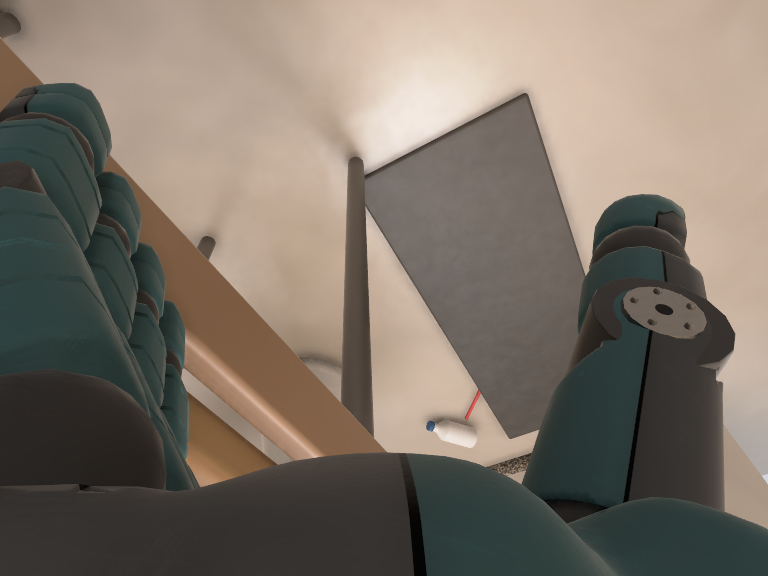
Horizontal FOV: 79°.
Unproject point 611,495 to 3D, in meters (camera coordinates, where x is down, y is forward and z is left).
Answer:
(0.034, 0.077, -0.038)

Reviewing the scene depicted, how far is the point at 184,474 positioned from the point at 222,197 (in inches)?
43.00

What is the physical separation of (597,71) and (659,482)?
42.34 inches

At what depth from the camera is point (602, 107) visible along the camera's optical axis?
1.005 metres

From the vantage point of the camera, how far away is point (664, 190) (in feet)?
3.722

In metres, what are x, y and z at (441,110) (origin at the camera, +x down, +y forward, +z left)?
(-0.376, 0.992, -0.122)

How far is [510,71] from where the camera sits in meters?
0.952

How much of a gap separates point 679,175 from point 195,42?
110.2 cm

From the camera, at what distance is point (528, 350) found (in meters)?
1.425

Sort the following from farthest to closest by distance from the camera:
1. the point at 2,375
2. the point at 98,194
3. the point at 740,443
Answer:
1. the point at 740,443
2. the point at 98,194
3. the point at 2,375

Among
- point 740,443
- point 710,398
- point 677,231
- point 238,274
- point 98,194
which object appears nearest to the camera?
point 710,398

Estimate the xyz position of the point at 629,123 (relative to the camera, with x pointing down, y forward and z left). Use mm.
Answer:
(-362, 1029, -540)

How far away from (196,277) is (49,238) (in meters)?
0.186

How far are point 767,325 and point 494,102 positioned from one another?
1.159 metres

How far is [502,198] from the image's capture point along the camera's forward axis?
1.106 metres

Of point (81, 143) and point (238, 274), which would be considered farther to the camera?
point (238, 274)

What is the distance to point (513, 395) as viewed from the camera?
5.091 ft

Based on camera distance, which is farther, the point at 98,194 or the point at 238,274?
the point at 238,274

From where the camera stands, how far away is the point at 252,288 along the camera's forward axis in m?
1.253

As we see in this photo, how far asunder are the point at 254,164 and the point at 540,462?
3.449 ft

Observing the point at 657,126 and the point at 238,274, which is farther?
the point at 238,274

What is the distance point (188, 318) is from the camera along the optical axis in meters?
0.230

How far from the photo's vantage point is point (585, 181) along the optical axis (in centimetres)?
110.9
